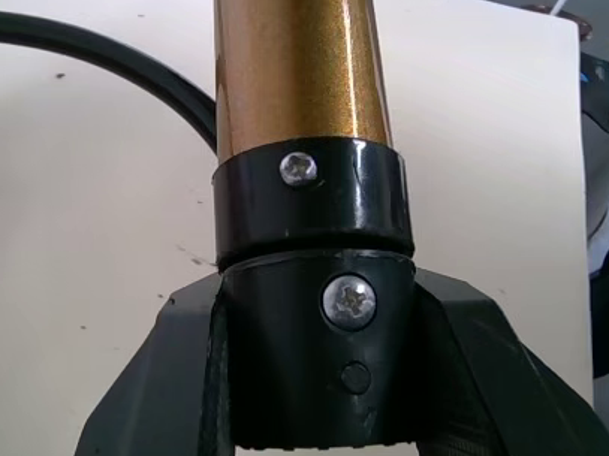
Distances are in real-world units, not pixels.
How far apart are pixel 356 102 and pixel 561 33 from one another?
0.502 m

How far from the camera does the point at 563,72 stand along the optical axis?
45.2 centimetres

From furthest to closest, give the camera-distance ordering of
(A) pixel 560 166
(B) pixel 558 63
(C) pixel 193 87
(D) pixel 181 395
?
(B) pixel 558 63 > (A) pixel 560 166 > (C) pixel 193 87 > (D) pixel 181 395

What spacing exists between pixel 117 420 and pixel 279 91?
5.1 cm

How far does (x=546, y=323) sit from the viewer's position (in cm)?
24.8

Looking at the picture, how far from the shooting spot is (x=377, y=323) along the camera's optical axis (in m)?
0.078

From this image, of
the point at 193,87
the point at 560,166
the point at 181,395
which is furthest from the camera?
the point at 560,166

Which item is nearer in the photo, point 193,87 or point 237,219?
point 237,219

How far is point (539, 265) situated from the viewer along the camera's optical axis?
275 millimetres

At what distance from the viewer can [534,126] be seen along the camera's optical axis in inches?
14.85

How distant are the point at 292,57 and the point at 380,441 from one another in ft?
0.183

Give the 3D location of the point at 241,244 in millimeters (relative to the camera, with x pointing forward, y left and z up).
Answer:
(83, 9, -2)

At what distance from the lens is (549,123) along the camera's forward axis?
1.259ft

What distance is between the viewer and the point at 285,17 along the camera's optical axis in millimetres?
92

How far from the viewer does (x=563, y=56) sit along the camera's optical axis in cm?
47.8

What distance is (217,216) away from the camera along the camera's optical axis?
3.57 inches

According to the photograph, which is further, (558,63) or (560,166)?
(558,63)

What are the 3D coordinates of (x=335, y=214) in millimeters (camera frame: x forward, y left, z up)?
(80, -4, 2)

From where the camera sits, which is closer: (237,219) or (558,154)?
(237,219)

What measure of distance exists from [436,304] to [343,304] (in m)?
0.014

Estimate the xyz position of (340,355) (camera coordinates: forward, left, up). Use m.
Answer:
(0.076, -0.004, -0.016)
